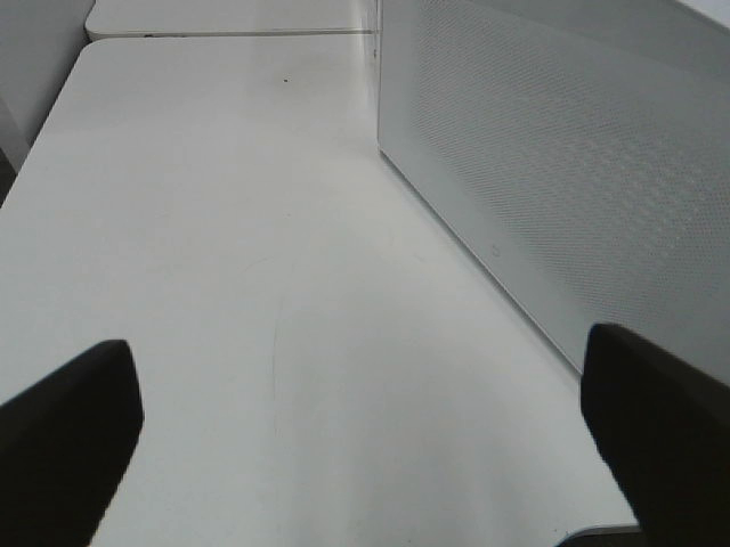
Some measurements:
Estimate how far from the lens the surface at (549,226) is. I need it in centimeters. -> 36.6 centimeters.
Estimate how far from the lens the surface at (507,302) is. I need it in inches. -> Roughly 17.6 inches.
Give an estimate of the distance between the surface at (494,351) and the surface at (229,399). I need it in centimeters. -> I'd say 19.3 centimeters.
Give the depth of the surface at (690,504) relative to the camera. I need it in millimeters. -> It's about 88 millimeters away.
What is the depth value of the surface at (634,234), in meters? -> That's 0.304 meters.
